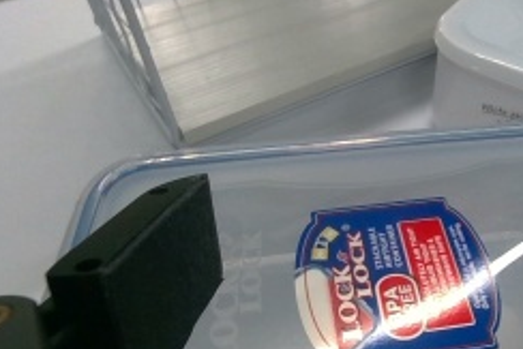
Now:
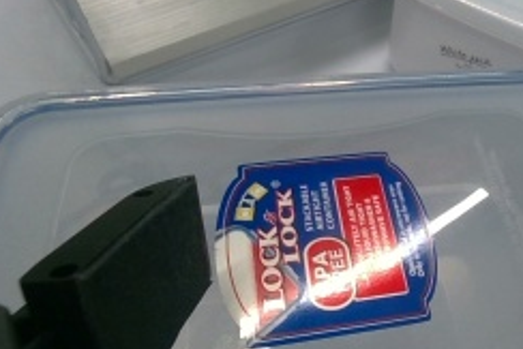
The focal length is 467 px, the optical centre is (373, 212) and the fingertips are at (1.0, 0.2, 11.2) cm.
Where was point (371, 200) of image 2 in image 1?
[434, 240]
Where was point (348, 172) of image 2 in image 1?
[411, 215]
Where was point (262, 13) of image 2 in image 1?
[315, 83]
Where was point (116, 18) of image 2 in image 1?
[188, 92]
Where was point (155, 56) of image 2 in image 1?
[221, 123]
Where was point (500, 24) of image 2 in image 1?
out of view
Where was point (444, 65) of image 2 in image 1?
[486, 121]
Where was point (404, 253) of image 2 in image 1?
[468, 288]
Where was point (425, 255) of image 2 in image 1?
[488, 289]
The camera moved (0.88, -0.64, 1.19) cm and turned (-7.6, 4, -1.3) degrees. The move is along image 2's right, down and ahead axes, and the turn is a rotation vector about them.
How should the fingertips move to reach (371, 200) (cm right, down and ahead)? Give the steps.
Same point in image 1: (434, 240)
Lens distortion: small
With the camera's turn undone = (434, 240) rotated by (7.6, -4, 1.3) degrees = (401, 179)
Disparity in x = 401 − 371 = 30 px
Pixels from centre = 401 − 373 = 28 px
Depth = (focal length × move right − pixels from centre × move ahead) / disparity = (467 × 0.88 − 28 × 1.19) / 30 = (410.96 − 33.32) / 30 = 377.64 / 30 = 12.6 cm
Right of the camera = (x − centre x) × depth / focal length = (371 − 373) × 12.6 / 467 = -0.1 cm
Down from the camera = (y − centre y) × depth / focal length = (200 − 212) × 12.6 / 467 = -0.3 cm
From the fingertips = (right, down, depth) − fingertips = (-0.1, -0.3, 12.6) − (1.0, 0.2, 11.2) = (-1.1, -0.5, 1.4) cm
Between the fingers? no
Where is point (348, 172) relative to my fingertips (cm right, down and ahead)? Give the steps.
Same point in image 1: (411, 215)
Lens distortion: small
With the camera's turn undone = (411, 215) rotated by (7.6, -4, 1.3) degrees = (379, 153)
Disparity in x = 379 − 348 = 31 px
Pixels from centre = 379 − 373 = 6 px
Depth = (focal length × move right − pixels from centre × move ahead) / disparity = (467 × 0.88 − 6 × 1.19) / 31 = (410.96 − 7.14) / 31 = 403.82 / 31 = 13.0 cm
Right of the camera = (x − centre x) × depth / focal length = (348 − 373) × 13.0 / 467 = -0.7 cm
Down from the camera = (y − centre y) × depth / focal length = (172 − 212) × 13.0 / 467 = -1.1 cm
From the fingertips = (right, down, depth) − fingertips = (-0.7, -1.1, 13.0) − (1.0, 0.2, 11.2) = (-1.7, -1.3, 1.8) cm
Between the fingers? no
